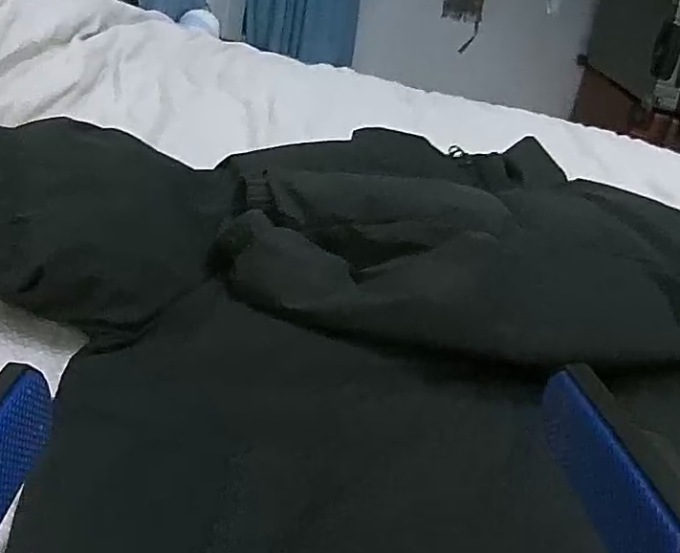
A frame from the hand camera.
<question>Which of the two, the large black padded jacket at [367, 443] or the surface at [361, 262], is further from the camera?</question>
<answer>The surface at [361, 262].</answer>
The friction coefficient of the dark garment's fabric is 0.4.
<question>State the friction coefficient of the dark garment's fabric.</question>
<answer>The friction coefficient of the dark garment's fabric is 0.4.</answer>
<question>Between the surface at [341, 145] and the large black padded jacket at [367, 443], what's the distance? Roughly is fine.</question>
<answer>33 centimetres.</answer>
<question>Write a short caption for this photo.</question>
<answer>A dark garment laid out on a white cover in front of a blue-fingered gripper.</answer>
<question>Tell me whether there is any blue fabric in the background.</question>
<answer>Yes, blue fabric hangs in the background near the top of the photo.</answer>
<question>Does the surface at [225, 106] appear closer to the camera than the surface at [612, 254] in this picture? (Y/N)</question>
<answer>N.</answer>
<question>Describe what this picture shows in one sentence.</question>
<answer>A dark long-sleeved garment lies spread out on a rumpled white cover, with two blue gripper fingers at the lower edges and a pale wall and blue fabric in the background.</answer>
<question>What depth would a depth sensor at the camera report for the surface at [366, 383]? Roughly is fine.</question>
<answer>32 centimetres.</answer>
